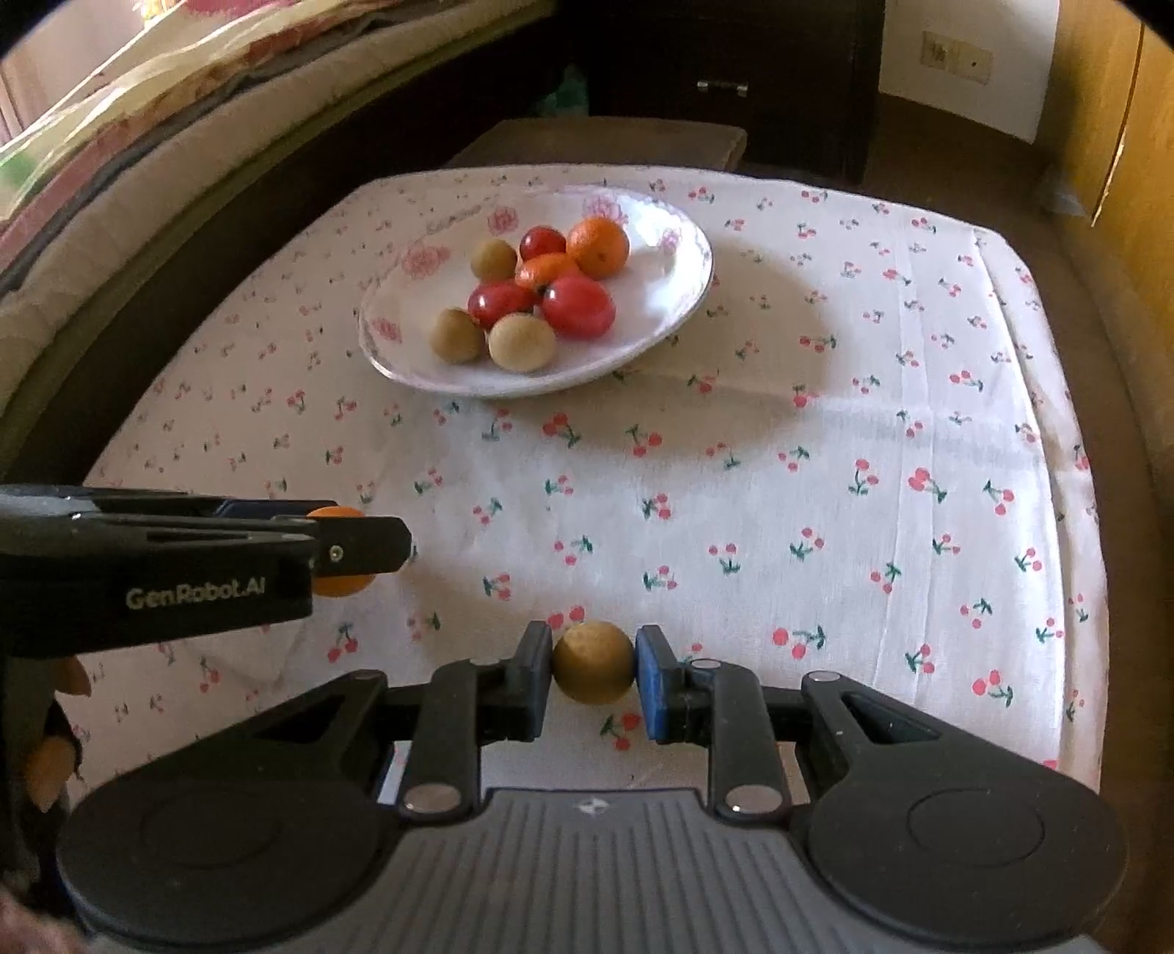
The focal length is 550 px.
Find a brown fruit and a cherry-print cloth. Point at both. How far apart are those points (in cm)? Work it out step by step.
Brown fruit: at (593, 664), depth: about 13.1 cm
Cherry-print cloth: at (845, 475), depth: about 21.0 cm
Difference in the image plane: about 11.7 cm
Depth difference = 21.0 - 13.1 = 7.9 cm
Total distance = sqrt(difference in the image plane^2 + depth difference^2) = sqrt(11.7^2 + 7.9^2) = 14.1 cm
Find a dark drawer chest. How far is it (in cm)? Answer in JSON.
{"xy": [789, 71], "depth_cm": 67.3}
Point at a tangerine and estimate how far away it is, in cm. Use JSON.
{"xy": [596, 243], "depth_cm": 26.7}
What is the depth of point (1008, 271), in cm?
26.3
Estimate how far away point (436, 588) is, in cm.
20.8
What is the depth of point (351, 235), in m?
0.379
